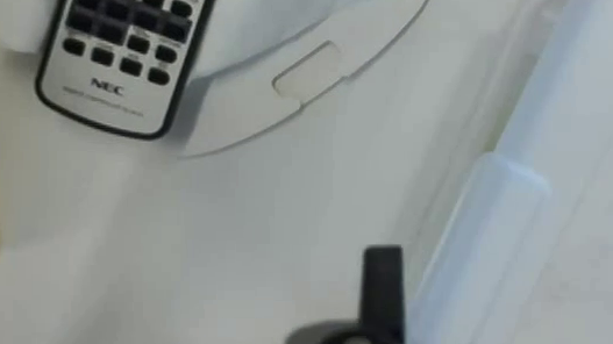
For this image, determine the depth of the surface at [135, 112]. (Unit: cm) ~32.5 cm
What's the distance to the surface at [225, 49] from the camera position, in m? ~0.328 m
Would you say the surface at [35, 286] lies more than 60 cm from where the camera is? No
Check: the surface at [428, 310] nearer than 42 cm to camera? Yes
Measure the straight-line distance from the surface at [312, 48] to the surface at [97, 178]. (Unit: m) ~0.101 m
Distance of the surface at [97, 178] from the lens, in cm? ~35.1 cm
